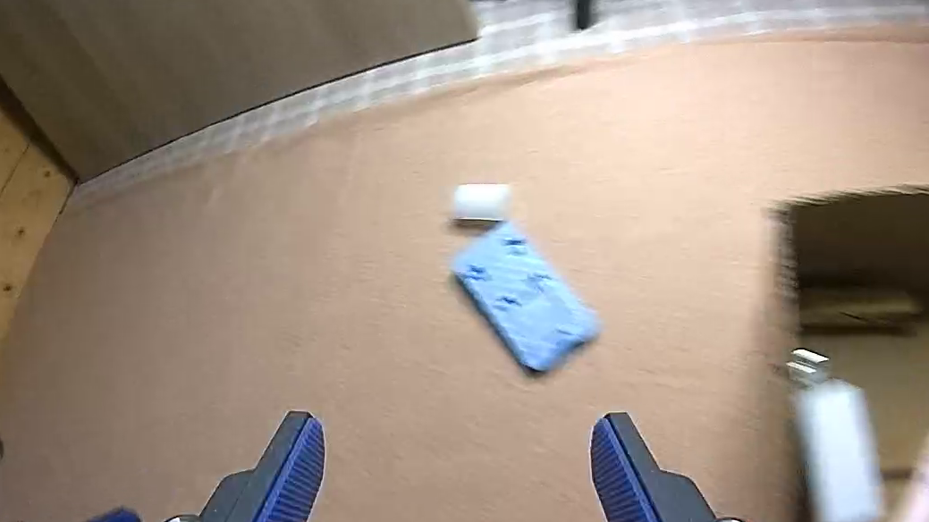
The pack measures 1.6 inches across.
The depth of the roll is 11.5 inches.
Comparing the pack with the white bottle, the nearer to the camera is the white bottle.
